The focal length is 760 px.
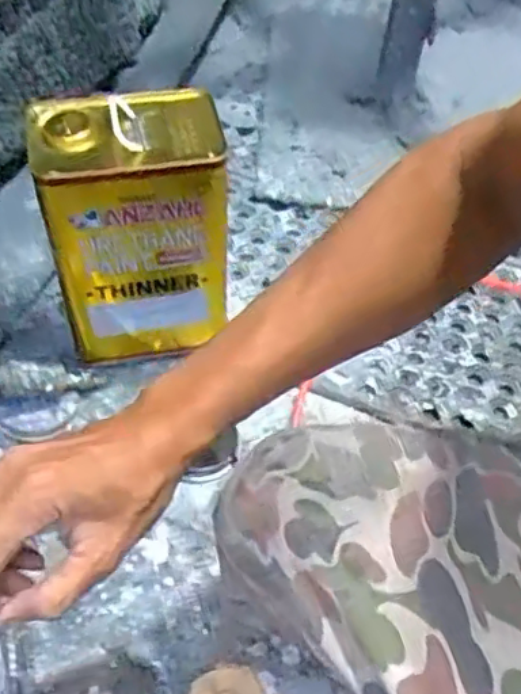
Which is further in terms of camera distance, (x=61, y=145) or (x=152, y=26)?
(x=152, y=26)

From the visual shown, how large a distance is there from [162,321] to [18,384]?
0.521 feet

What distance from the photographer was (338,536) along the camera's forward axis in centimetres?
35.4

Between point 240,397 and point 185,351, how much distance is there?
44.3 centimetres

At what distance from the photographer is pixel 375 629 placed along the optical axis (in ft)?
1.069

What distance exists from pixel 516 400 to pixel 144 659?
0.488 m

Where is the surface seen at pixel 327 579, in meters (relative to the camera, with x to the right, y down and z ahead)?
(0.031, 0.107, 0.342)

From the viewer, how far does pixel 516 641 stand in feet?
1.018

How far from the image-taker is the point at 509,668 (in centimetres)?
30.3

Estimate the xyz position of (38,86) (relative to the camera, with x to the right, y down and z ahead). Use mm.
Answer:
(-269, -316, 940)

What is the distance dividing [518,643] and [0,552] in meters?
0.237

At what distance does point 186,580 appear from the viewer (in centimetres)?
68.6

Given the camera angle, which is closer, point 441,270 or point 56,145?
point 441,270

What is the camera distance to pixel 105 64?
1096 mm

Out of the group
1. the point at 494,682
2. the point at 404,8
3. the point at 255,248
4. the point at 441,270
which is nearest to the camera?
the point at 494,682

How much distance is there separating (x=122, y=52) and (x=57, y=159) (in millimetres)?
566

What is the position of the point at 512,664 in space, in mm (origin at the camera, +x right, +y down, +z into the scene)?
(104, 132, 304)

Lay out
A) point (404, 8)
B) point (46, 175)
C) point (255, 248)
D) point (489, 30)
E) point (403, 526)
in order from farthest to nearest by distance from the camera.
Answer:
point (489, 30) > point (404, 8) > point (255, 248) > point (46, 175) > point (403, 526)

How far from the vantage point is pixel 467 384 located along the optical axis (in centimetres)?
86.0

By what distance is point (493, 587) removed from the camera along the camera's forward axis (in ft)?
1.085

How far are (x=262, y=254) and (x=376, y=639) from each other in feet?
2.312

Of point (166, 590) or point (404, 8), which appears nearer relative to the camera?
point (166, 590)

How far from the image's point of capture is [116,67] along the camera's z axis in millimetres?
1117
